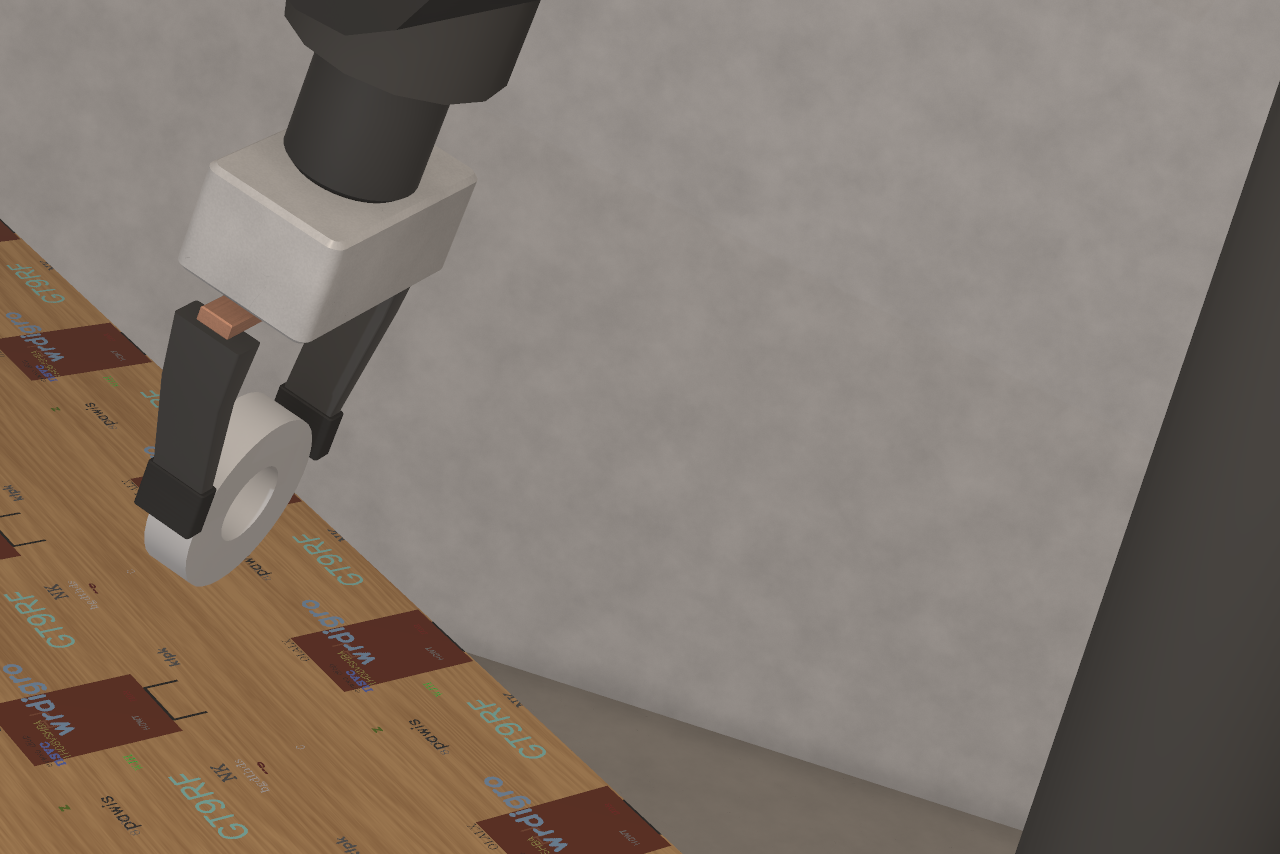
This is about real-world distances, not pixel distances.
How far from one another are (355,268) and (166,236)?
218.5 cm

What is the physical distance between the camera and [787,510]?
3.056 meters

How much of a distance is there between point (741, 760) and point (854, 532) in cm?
28.5

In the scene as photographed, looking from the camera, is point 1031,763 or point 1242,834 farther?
point 1031,763

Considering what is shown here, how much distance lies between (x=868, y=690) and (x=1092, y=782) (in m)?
2.303

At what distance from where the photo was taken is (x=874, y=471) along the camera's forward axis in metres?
3.010

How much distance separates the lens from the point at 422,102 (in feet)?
3.214

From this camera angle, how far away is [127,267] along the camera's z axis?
3165 millimetres

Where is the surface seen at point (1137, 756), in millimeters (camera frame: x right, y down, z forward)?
(133, 88, 806)

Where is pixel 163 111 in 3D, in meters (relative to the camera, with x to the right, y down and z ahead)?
(-0.487, -0.322, 3.078)

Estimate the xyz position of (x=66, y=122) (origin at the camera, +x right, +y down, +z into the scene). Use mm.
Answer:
(-593, -315, 3115)

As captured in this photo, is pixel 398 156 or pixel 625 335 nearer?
pixel 398 156

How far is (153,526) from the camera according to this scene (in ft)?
3.489

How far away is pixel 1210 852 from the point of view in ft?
2.653

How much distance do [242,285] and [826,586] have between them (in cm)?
211.9

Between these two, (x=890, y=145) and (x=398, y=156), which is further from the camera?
(x=890, y=145)

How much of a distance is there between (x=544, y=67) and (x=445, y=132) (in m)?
0.130

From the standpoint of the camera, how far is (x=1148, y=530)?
2.608 feet

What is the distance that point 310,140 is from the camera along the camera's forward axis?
3.249 feet

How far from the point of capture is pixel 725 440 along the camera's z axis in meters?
3.044

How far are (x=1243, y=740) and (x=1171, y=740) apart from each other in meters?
0.019

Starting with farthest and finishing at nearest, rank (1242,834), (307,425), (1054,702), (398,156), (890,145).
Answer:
(1054,702)
(890,145)
(307,425)
(398,156)
(1242,834)

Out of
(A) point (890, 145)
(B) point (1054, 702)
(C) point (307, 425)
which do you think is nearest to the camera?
(C) point (307, 425)
